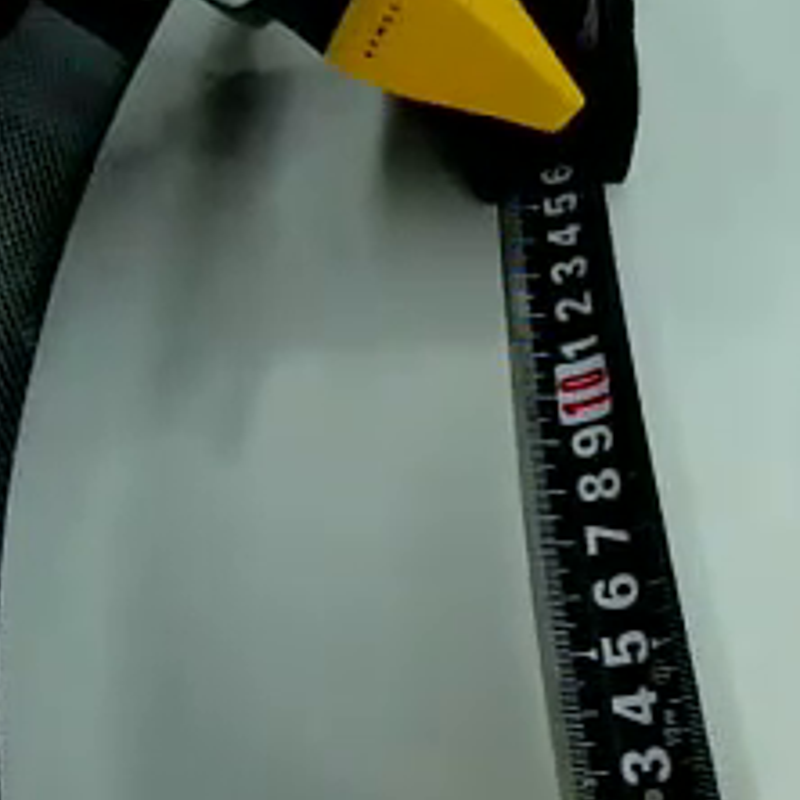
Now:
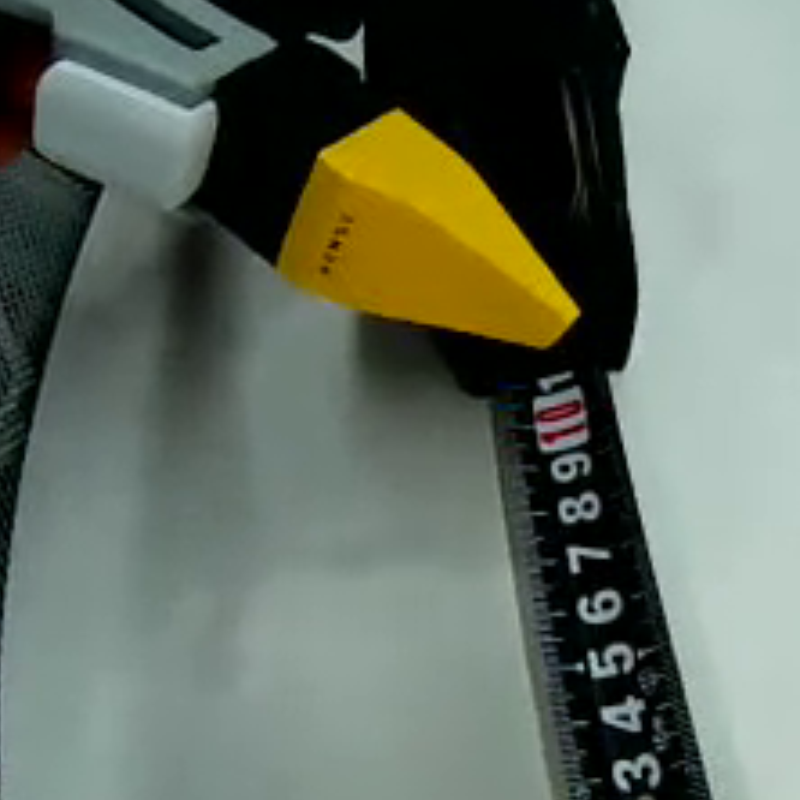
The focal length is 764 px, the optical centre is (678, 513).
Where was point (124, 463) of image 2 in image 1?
[150, 276]
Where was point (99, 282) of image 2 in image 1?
[136, 130]
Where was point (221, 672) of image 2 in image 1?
[224, 450]
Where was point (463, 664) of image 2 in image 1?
[453, 435]
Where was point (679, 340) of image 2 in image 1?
[677, 170]
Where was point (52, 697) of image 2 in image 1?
[56, 489]
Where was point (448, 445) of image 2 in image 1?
[458, 242]
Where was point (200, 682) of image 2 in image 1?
[202, 461]
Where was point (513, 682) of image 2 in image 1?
[499, 452]
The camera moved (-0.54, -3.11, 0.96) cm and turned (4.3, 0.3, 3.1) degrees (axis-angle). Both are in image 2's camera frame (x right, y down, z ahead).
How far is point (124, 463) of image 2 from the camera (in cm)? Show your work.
Same point in image 1: (150, 276)
Lens distortion: too large to triangulate
Depth by eye ≈ 15.9 cm
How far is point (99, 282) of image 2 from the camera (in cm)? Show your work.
Same point in image 1: (136, 130)
Lens distortion: too large to triangulate
Depth by eye ≈ 18.4 cm
